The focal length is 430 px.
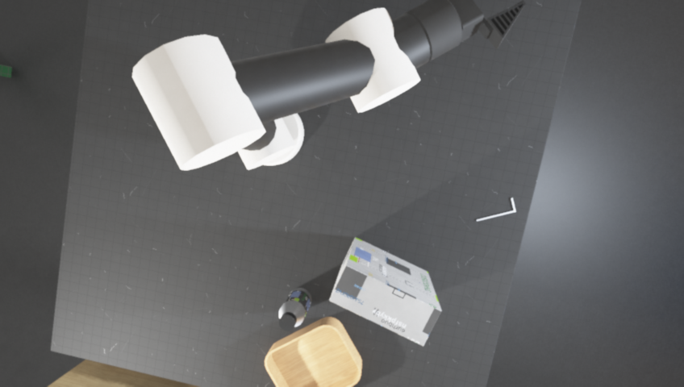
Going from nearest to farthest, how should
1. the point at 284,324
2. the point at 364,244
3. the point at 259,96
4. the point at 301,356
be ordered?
the point at 259,96, the point at 284,324, the point at 364,244, the point at 301,356

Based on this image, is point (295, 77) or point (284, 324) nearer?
point (295, 77)

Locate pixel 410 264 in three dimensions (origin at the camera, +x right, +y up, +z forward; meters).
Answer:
(0.135, -0.139, 0.840)

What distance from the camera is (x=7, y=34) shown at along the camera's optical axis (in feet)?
5.099

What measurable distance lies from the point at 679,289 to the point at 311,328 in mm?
1321

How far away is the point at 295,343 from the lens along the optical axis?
885 mm

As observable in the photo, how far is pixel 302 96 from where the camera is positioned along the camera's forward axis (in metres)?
0.483

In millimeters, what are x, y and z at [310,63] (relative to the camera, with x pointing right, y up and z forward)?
(-36, 149, 485)

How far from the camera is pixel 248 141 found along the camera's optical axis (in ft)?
1.538

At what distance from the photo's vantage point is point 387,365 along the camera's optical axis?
874mm

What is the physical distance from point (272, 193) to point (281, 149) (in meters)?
0.170

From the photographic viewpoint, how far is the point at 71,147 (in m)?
1.578

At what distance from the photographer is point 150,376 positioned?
108.1cm

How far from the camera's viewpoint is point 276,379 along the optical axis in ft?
2.835

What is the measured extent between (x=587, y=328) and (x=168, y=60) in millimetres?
1584

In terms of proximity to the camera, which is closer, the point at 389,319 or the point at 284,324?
the point at 389,319

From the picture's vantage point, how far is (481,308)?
842 millimetres

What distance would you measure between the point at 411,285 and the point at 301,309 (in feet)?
0.721

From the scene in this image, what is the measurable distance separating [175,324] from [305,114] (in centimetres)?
52.5

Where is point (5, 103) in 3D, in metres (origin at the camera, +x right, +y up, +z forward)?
(-1.255, 0.335, 1.584)

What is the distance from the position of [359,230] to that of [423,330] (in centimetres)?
25.9

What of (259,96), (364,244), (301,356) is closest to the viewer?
(259,96)

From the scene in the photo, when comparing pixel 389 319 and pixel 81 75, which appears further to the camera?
pixel 81 75
